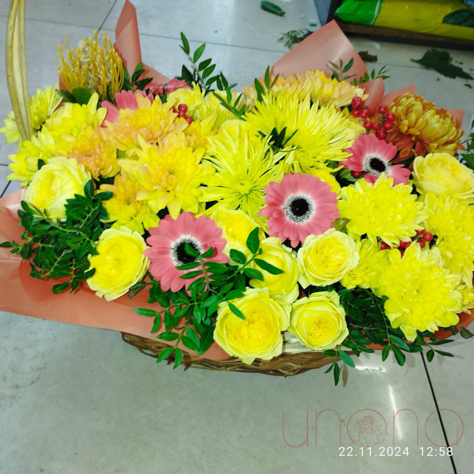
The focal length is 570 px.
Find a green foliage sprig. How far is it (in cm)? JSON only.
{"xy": [202, 297], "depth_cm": 65.9}
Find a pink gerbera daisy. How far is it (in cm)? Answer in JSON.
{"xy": [175, 247], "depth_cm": 66.8}
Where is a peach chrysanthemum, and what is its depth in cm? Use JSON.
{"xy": [421, 127], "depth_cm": 74.9}
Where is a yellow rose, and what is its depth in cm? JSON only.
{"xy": [252, 326], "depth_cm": 66.4}
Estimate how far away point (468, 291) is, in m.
0.696
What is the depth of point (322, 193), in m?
0.660
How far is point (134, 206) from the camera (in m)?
0.683
